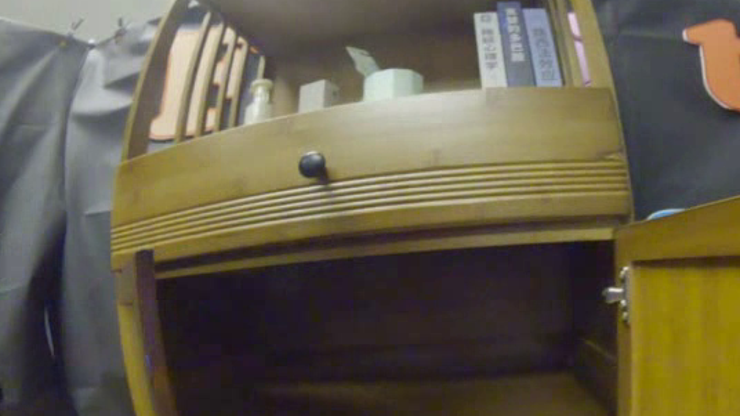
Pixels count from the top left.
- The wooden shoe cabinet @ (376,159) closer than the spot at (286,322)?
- Yes.
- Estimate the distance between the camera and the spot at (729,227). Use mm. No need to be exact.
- 167 millimetres.
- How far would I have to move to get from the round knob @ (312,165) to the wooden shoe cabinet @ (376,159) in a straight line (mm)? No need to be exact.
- 59 millimetres.
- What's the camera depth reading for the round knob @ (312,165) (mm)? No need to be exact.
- 419 millimetres.
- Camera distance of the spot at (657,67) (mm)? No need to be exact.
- 842 millimetres.
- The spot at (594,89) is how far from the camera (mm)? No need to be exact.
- 389 millimetres.
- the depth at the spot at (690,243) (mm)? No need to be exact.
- 209 millimetres.
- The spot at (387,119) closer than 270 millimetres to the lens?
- No.
